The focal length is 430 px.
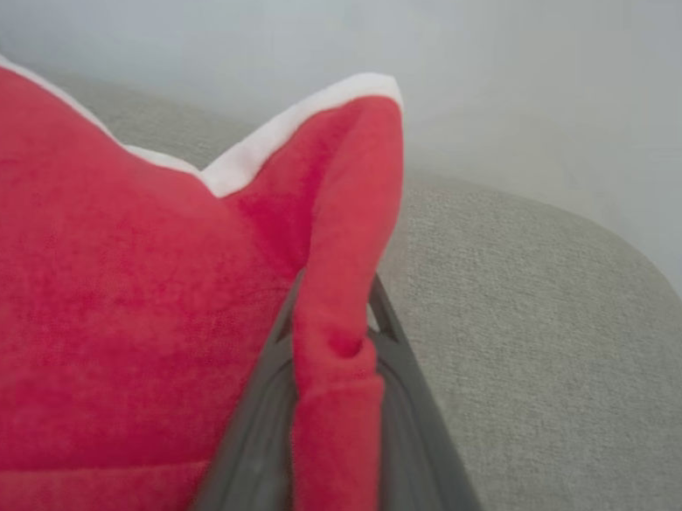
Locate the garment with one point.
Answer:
(10,268)

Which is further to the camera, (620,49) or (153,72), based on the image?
(153,72)

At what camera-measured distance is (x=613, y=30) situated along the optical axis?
0.284m

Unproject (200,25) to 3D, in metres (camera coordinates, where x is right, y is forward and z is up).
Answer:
(-0.102, 0.314, 0.168)

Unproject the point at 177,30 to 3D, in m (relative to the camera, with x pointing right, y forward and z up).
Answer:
(-0.120, 0.318, 0.166)

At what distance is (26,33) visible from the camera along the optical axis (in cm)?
33.1

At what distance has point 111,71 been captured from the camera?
34.8 cm

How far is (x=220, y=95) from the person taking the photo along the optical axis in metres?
0.352

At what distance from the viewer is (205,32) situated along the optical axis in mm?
318

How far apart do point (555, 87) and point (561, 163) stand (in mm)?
71

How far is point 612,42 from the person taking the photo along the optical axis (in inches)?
11.39

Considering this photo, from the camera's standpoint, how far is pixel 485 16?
289 mm

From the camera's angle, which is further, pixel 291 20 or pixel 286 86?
pixel 286 86

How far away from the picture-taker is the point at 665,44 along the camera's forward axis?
285 millimetres

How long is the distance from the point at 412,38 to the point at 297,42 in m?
0.083

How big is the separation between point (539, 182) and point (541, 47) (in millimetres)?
121

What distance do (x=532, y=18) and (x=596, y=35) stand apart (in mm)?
47
